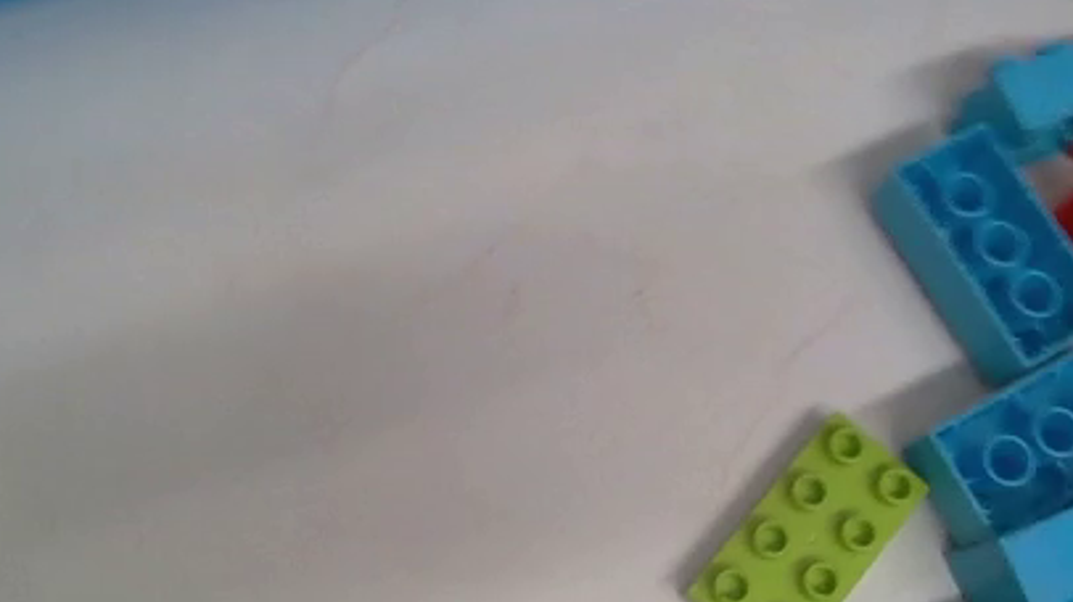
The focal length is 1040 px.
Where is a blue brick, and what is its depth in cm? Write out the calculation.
Pixel: (1010, 289)
Endpoints: (919, 156), (1056, 353)
Apparent size = sqrt((1056 - 919)^2 + (353 - 156)^2) = 240 px
Real size: about 6.4 cm
Distance = focal length * real size / apparent size = 1040 * 6.4 / 240 = 27.7 cm
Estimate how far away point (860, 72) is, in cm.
31.1
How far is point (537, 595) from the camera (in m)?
0.265
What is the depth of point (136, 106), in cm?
29.3
